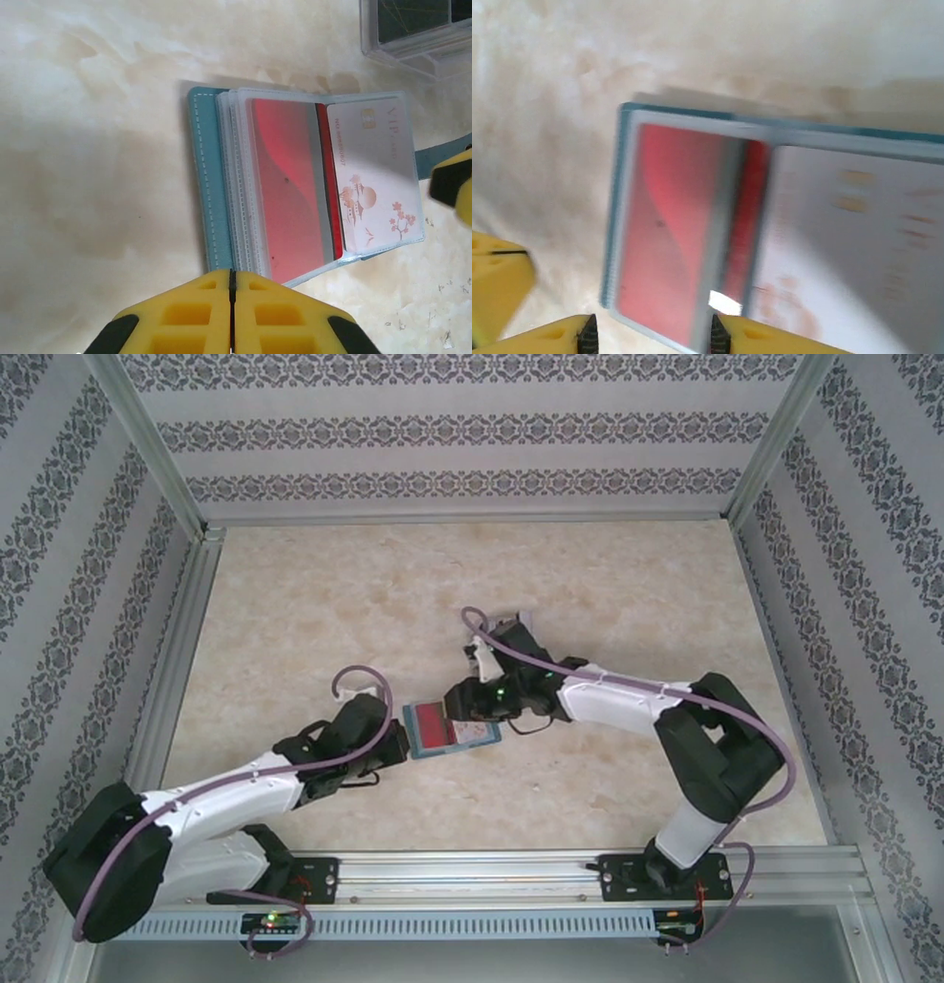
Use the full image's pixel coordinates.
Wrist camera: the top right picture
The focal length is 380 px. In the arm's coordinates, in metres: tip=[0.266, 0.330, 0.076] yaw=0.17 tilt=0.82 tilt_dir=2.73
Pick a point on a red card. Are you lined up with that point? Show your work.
Red card: at (667, 224)
Going straight down, the gripper lands at: (750, 288)
Error right in the image ≈ -0.036 m
Error up in the image ≈ 0.019 m
Image right, in the arm's axes = (cos(yaw), sin(yaw)) = (cos(0.17), sin(0.17)) = (0.986, 0.169)
Image up, in the arm's axes = (-sin(yaw), cos(yaw)) = (-0.169, 0.986)
Move = error right · image right + error up · image up = -0.036 · (0.986, 0.169) + 0.019 · (-0.169, 0.986) = (-0.039, 0.013) m
Target = tip + move = (0.266, 0.330) + (-0.039, 0.013) = (0.227, 0.343) m
Length of the move = √((-0.039)² + 0.013²) = 0.041 m
Lined up (within 0.02 m)? 0.041 ≥ 0.02, so no
